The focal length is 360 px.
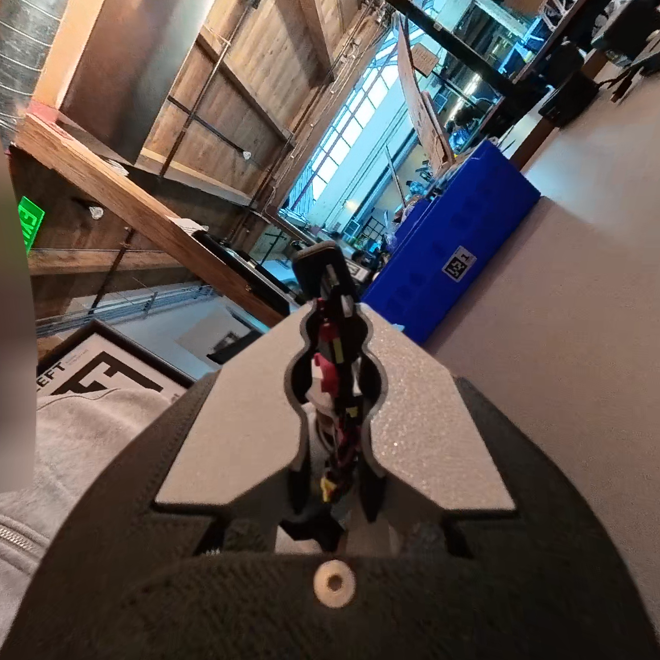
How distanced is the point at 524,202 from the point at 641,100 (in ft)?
0.446

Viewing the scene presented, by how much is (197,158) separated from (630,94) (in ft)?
16.622

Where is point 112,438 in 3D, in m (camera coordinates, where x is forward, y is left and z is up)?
(0.349, 0.210, -0.106)

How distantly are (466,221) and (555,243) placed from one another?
0.504 feet

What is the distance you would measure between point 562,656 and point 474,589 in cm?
1.1

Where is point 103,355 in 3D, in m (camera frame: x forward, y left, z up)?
(0.738, 0.458, -0.053)

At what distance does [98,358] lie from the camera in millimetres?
731

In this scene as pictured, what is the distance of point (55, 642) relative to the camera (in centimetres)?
4.7

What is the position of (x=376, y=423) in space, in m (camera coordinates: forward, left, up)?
(0.079, -0.010, -0.021)

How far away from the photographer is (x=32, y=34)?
164.4 centimetres

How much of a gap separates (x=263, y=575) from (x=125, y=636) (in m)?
0.017

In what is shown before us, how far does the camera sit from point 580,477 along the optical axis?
0.145 metres

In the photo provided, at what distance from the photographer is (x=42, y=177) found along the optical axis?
2830mm

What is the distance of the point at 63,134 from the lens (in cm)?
211.3

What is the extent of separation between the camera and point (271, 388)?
3.53 inches

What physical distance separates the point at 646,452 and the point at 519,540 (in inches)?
4.38

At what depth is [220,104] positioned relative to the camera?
437.8 cm

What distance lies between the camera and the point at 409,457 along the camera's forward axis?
0.235ft
